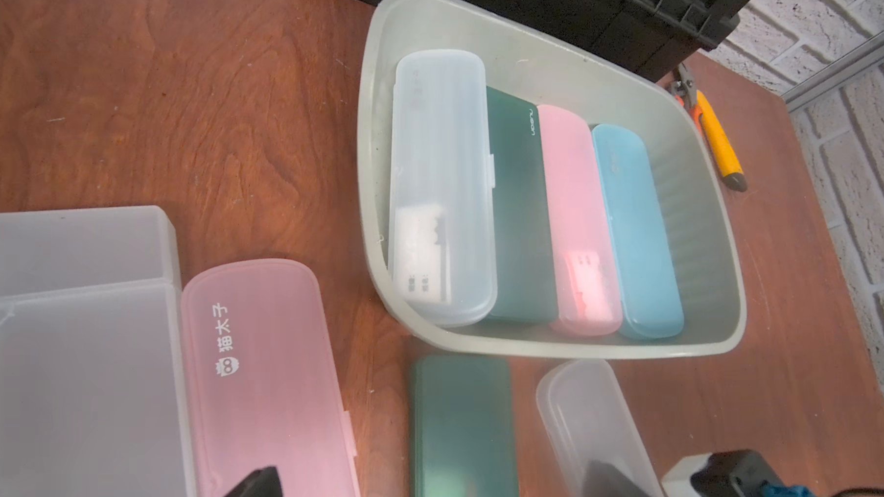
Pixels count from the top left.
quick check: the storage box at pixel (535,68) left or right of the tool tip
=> Right
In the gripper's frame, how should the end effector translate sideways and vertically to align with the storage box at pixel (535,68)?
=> Right by 94 millimetres; up by 123 millimetres
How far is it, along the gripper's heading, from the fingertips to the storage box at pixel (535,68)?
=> 301 millimetres
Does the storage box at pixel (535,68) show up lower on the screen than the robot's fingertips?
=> No
